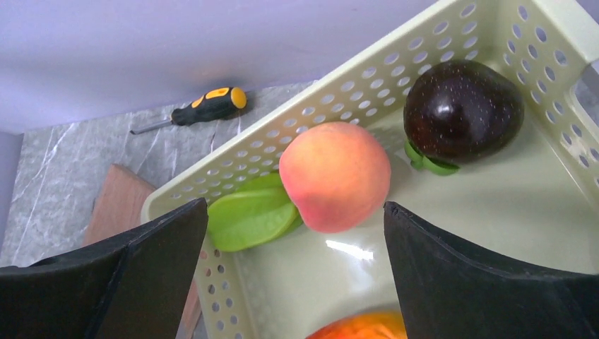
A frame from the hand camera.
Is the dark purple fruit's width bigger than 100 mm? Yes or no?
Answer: No
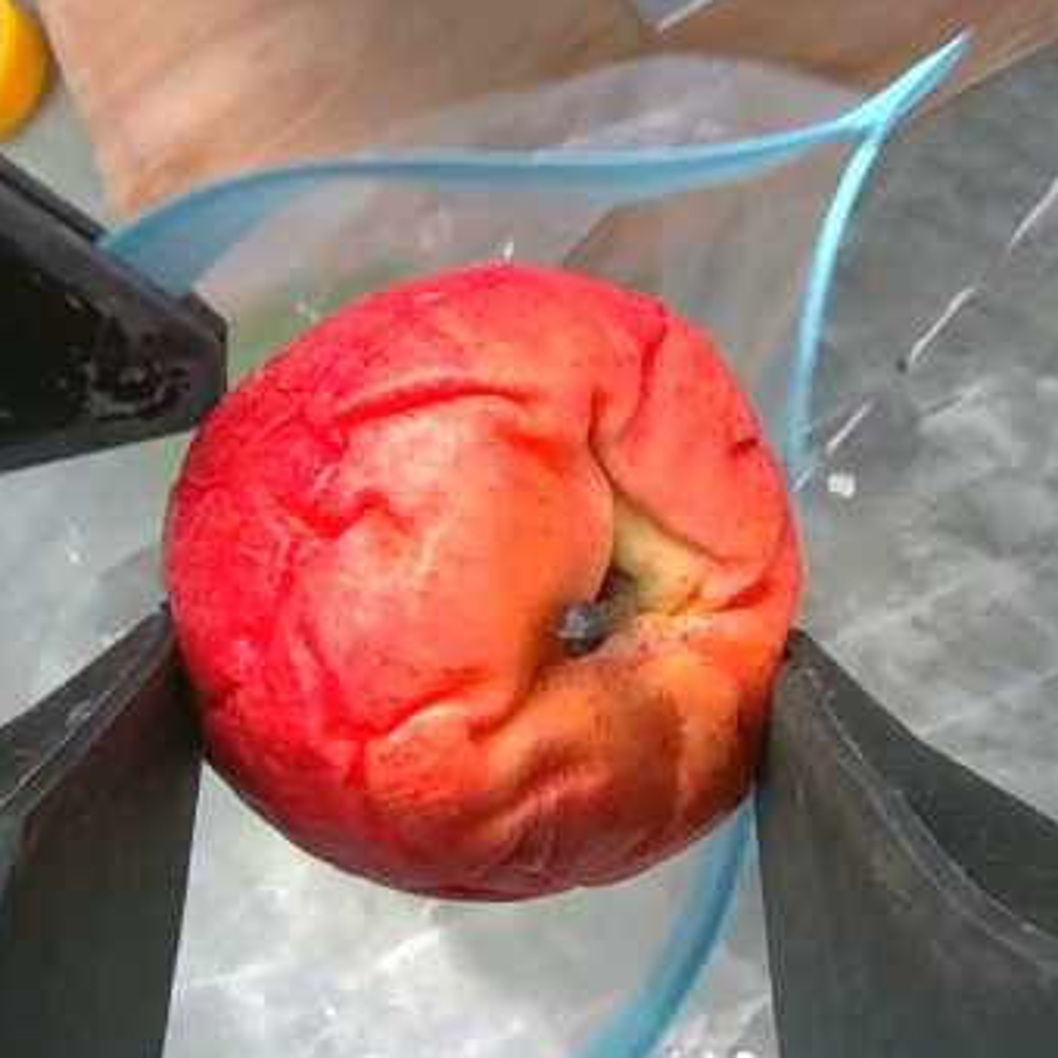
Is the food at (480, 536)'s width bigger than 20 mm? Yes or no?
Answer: Yes
